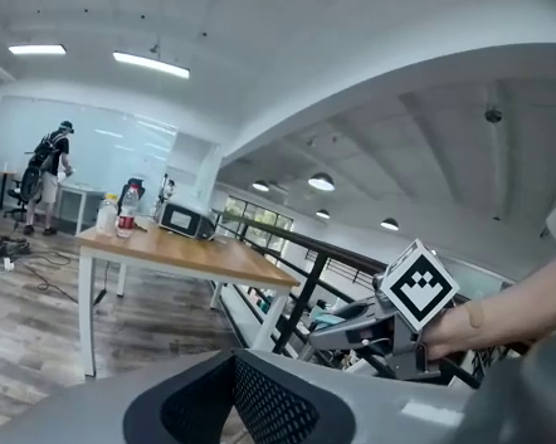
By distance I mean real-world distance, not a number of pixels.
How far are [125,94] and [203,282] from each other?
405.9 centimetres

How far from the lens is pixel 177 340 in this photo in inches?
42.43

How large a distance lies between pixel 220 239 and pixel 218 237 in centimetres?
8.5

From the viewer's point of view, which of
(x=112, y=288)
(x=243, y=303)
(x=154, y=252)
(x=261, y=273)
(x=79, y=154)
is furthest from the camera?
(x=79, y=154)

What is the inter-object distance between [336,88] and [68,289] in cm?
279.4

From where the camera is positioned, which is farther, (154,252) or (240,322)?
(240,322)

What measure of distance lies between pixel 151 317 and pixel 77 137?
399.4 centimetres

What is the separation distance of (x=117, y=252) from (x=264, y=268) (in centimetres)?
70.8

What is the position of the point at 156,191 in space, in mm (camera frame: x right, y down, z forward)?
(-2422, -697, 3379)

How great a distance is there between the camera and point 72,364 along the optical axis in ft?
1.448

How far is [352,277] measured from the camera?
703.2 cm

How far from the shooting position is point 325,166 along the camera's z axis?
5967 mm

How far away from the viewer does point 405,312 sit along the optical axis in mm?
172

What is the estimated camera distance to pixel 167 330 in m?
1.133

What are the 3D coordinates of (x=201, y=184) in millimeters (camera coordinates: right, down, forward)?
(-1828, -976, 4428)

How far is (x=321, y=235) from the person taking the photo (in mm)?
8776

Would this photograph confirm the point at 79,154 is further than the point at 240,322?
Yes

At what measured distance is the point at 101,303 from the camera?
39.67 inches

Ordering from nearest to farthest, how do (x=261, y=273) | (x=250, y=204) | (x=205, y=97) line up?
(x=261, y=273) → (x=205, y=97) → (x=250, y=204)

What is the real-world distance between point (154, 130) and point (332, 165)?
4.891 metres

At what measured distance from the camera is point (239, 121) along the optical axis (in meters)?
3.885

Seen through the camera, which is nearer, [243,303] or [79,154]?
[243,303]

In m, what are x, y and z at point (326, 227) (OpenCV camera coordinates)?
(2.165, 0.199, 8.642)
